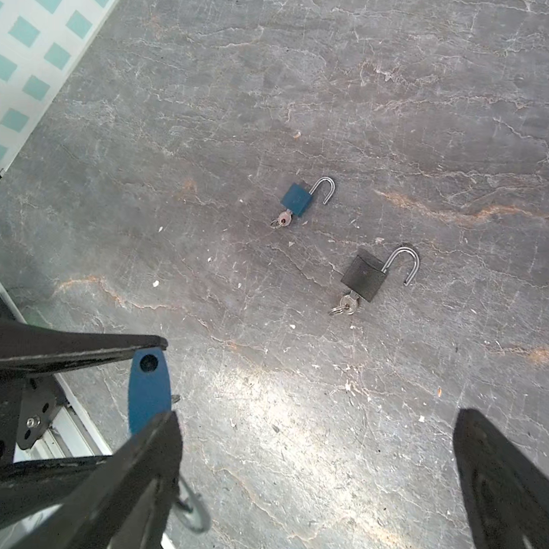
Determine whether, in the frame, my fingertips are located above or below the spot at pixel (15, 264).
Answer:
In the frame, the fingertips are below the spot at pixel (15, 264).
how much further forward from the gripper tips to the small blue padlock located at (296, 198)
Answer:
To be level with the small blue padlock located at (296, 198), the gripper must still advance 266 mm.
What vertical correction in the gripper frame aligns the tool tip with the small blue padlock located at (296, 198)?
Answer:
The gripper's vertical error to the small blue padlock located at (296, 198), expressed in its own frame, is 33 mm down.
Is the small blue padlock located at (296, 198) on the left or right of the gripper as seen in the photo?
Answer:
The side of the gripper that the small blue padlock located at (296, 198) is on is the left.
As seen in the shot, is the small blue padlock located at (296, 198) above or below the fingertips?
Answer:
In the shot, the small blue padlock located at (296, 198) is above the fingertips.
